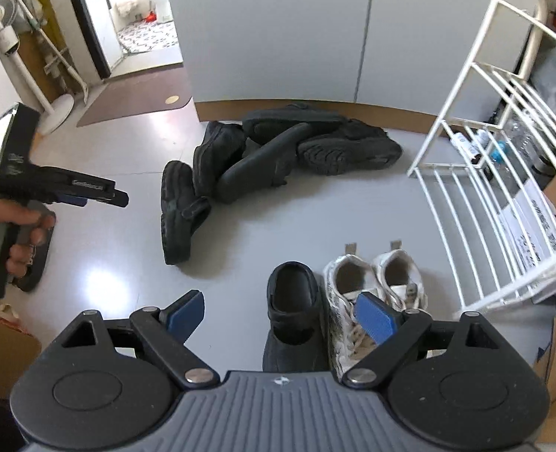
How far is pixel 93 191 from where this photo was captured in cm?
22.4

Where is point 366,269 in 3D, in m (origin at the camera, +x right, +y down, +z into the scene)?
(0.163, 0.079, 0.488)

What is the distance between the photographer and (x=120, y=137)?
0.855 metres

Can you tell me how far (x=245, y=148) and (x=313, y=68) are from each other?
0.288m

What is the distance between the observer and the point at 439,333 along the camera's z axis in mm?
77

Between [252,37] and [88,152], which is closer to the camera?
[252,37]

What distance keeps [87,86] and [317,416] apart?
5.385 ft

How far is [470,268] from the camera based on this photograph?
0.554 m

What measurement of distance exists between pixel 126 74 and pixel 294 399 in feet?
5.155

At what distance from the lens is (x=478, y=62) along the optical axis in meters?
0.378

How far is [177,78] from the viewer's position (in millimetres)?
1037

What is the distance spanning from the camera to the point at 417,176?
702mm

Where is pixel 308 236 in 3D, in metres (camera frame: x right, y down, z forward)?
(0.070, 0.024, 0.622)

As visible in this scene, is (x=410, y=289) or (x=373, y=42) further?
(x=373, y=42)

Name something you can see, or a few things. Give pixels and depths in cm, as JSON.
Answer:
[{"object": "white rack", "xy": [470, 186], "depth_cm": 67.8}]

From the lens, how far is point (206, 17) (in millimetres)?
524

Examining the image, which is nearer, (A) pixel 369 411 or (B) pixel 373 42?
(A) pixel 369 411

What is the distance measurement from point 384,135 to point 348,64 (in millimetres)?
218
